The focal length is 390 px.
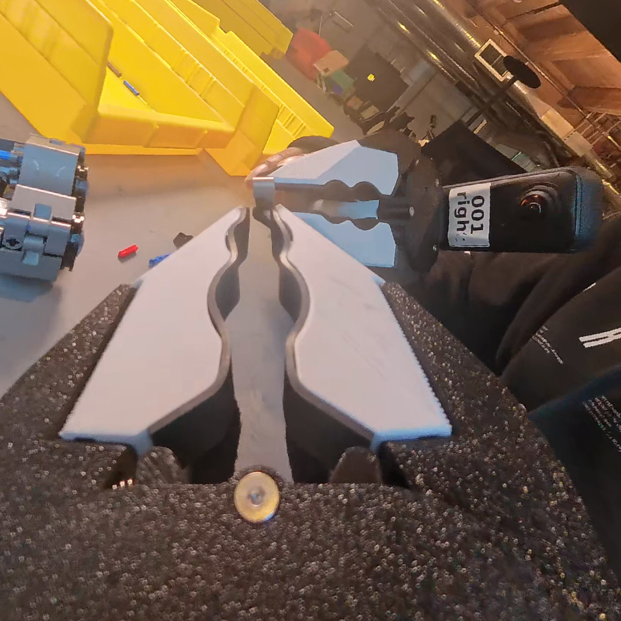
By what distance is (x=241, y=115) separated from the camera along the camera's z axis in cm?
39.1

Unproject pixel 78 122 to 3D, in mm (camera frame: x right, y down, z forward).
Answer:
(-156, -128, 228)

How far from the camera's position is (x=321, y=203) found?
20.3 cm

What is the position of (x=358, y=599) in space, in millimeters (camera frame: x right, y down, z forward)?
(5, 31, 50)

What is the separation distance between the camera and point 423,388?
0.08 m

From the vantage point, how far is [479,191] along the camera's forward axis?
0.25 m

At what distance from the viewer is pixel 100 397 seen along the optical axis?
0.226ft

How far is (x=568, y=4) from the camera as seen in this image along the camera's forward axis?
3175mm

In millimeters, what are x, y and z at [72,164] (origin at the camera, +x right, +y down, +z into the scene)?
(-125, -78, 181)

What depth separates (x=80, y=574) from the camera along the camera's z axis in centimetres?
4.8

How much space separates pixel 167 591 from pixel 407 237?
216 mm

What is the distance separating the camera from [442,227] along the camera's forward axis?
26.7cm

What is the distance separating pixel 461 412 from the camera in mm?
74
